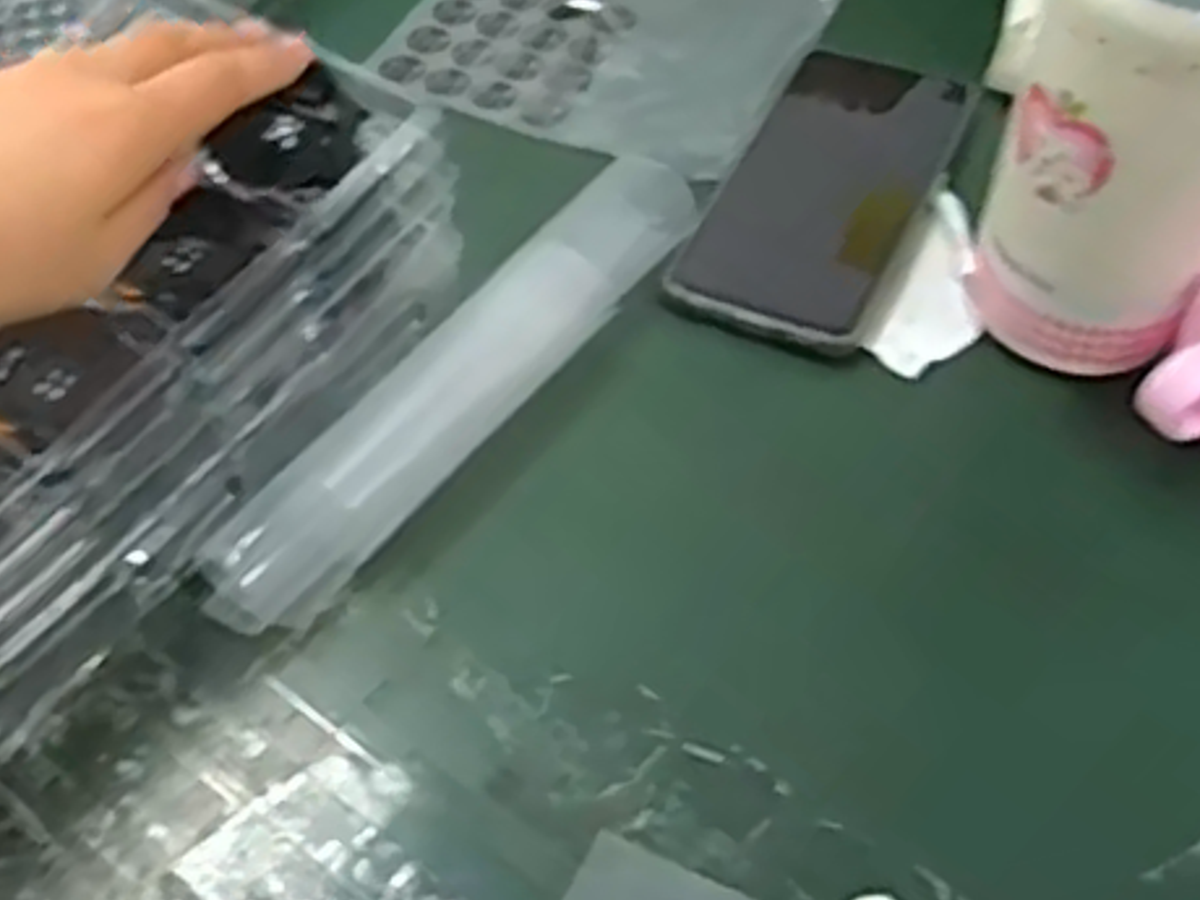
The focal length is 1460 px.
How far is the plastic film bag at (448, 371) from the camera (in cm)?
50.1
